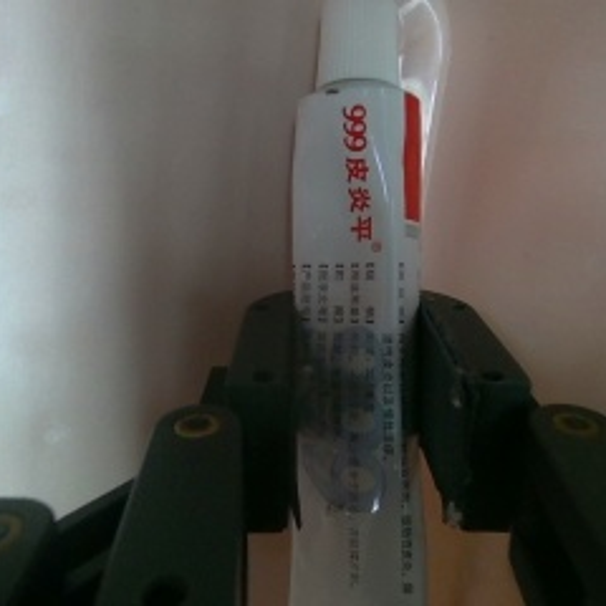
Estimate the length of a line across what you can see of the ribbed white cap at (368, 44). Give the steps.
Physical span ≈ 1.3 cm
Opposite edges: (321, 44), (397, 44)
Span in pixels = 397 - 321 = 76 px
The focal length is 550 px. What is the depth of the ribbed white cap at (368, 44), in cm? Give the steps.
Depth = focal length · physical span / span in pixels = 550 · 1.3 / 76 = 9.4 cm
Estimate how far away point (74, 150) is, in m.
0.096
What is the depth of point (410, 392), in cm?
9.6
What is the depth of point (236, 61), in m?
0.103
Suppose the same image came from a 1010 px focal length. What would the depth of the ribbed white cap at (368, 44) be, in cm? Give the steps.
Depth = focal length · physical span / span in pixels = 1010 · 1.3 / 76 = 17.3 cm
